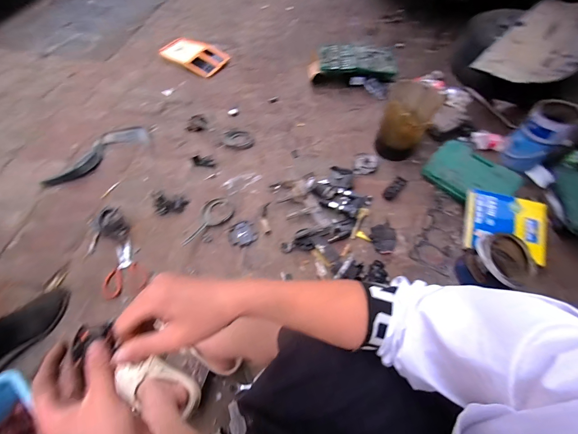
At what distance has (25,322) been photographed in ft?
2.617

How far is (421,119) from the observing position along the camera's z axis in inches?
42.66

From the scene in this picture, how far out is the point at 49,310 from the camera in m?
0.851

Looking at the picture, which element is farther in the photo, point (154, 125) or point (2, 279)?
point (154, 125)

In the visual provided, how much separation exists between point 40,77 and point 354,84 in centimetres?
152.7

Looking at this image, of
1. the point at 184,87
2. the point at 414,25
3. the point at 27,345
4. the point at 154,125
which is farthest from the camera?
the point at 414,25

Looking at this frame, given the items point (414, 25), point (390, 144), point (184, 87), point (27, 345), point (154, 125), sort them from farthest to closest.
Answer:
point (414, 25)
point (184, 87)
point (154, 125)
point (390, 144)
point (27, 345)

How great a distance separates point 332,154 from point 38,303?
1.109 metres

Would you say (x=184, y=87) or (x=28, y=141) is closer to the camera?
(x=28, y=141)

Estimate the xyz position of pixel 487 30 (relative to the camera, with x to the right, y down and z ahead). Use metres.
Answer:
(0.948, -0.891, 1.362)

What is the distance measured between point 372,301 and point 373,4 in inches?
102.81

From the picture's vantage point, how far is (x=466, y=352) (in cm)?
24.2

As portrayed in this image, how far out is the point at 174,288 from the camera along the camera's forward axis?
0.901 feet

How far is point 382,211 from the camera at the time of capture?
41.63 inches

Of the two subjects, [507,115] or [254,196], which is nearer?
[254,196]

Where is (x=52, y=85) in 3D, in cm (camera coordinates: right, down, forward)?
(-112.1, -62.6, 133.8)

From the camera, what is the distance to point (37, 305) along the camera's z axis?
2.696ft

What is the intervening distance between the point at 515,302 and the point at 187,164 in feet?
3.657

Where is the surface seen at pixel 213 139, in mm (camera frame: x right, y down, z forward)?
(-318, -327, 1188)

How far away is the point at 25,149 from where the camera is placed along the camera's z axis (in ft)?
3.552

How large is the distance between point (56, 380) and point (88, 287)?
0.704 m

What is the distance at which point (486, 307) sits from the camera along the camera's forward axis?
0.846ft

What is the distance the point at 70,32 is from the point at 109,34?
19.4cm
